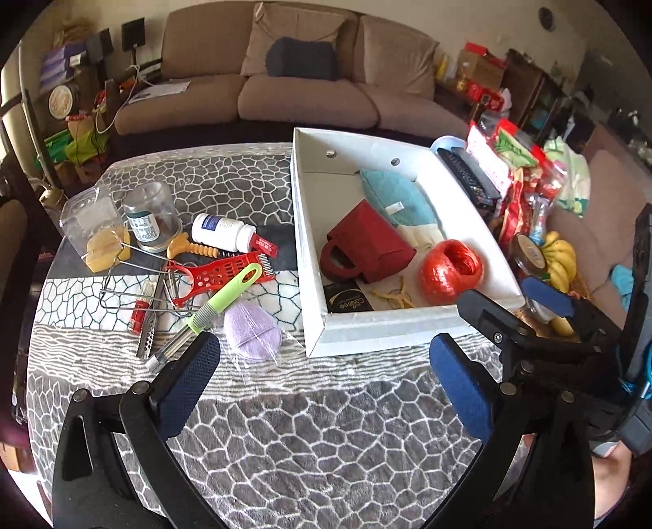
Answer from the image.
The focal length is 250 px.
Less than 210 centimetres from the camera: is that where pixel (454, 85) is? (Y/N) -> Y
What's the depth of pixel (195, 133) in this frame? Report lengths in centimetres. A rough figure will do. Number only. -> 86
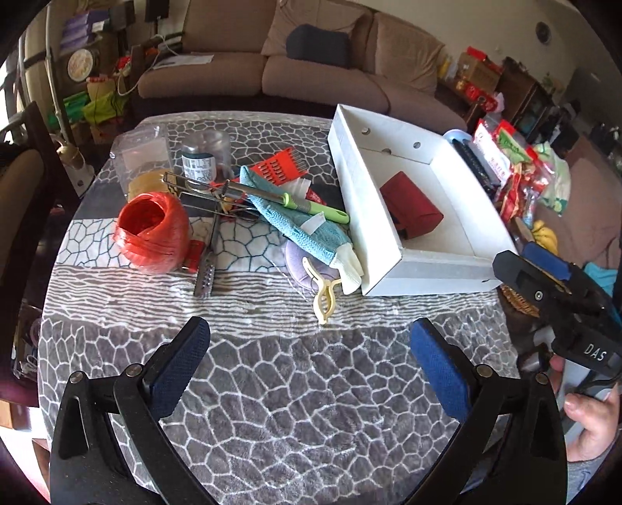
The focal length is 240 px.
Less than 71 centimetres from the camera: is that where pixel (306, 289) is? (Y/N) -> Y
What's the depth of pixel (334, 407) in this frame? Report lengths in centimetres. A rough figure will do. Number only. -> 23
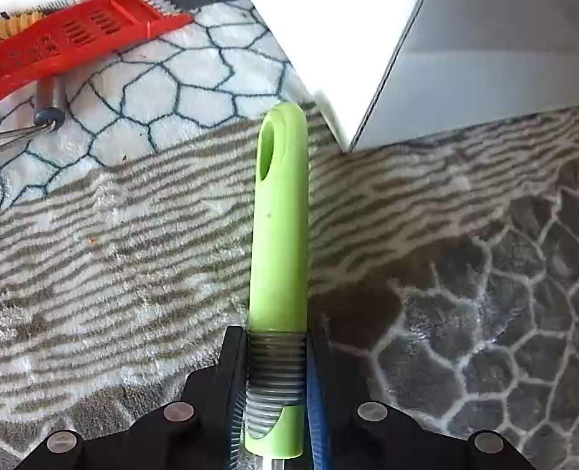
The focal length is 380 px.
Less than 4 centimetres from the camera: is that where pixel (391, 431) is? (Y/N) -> N
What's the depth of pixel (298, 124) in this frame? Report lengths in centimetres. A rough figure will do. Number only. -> 13
